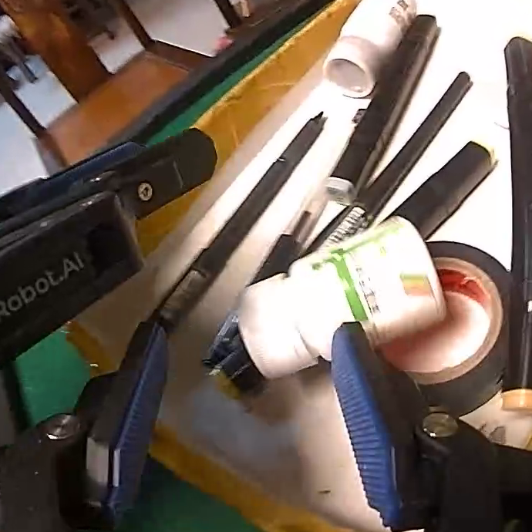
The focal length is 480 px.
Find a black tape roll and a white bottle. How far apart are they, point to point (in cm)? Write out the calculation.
Black tape roll: at (471, 382), depth ≈ 12.2 cm
White bottle: at (381, 281), depth ≈ 12.3 cm
Difference across the image ≈ 4.4 cm
Depth difference = 12.3 - 12.2 = 0.1 cm
Distance = sqrt(difference across the image^2 + depth difference^2) = sqrt(4.4^2 + 0.1^2) = 4.4 cm
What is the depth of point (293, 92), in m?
0.258
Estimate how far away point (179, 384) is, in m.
0.182
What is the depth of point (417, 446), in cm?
7.3
